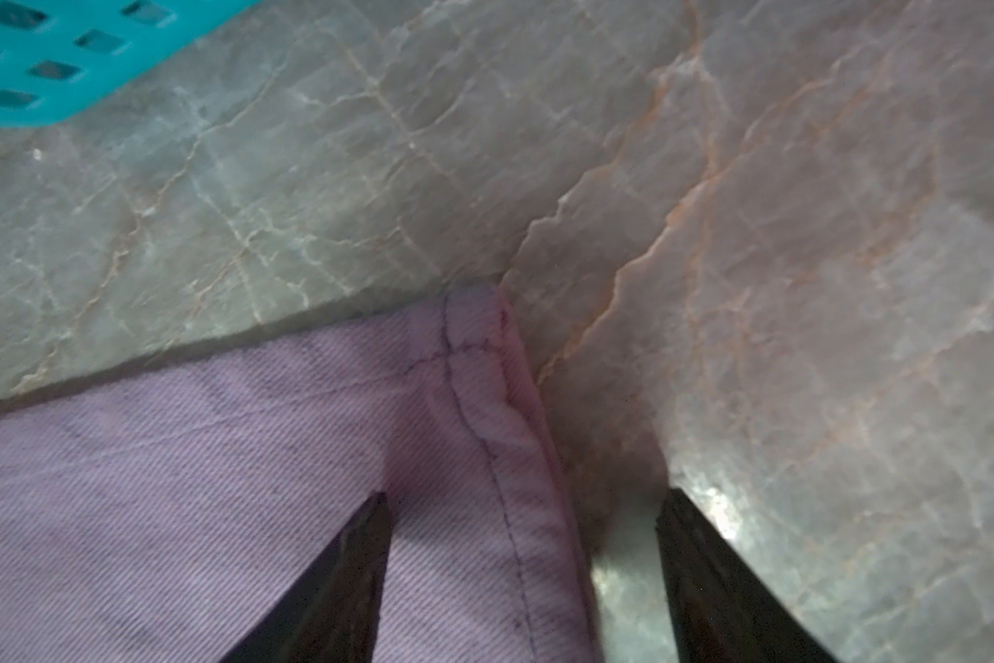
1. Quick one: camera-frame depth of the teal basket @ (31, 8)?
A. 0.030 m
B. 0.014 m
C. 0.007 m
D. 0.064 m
D. 0.064 m
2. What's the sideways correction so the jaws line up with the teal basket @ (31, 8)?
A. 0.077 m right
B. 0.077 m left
B. 0.077 m left
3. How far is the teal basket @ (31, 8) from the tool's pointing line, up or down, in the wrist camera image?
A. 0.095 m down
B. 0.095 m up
B. 0.095 m up
